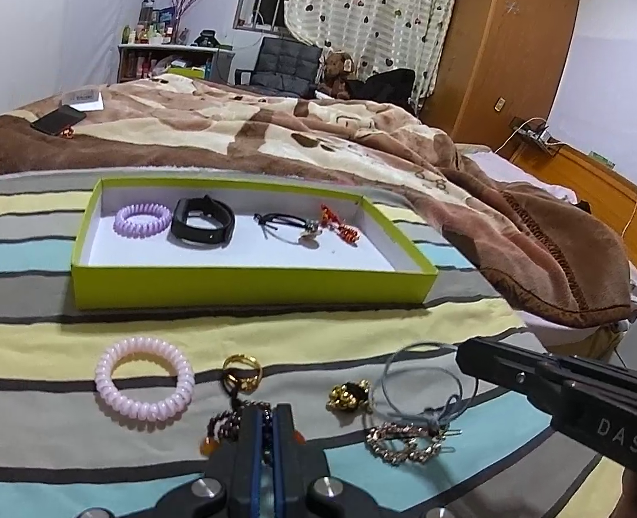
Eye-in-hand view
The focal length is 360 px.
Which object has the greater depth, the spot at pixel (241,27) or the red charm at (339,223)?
spot at pixel (241,27)

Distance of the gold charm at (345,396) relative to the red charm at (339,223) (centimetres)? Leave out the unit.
22.3

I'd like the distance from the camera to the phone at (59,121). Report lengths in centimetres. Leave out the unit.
64.9

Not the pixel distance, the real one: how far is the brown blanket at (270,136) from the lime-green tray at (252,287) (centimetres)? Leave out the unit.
75.7

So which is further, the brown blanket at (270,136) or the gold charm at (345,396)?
brown blanket

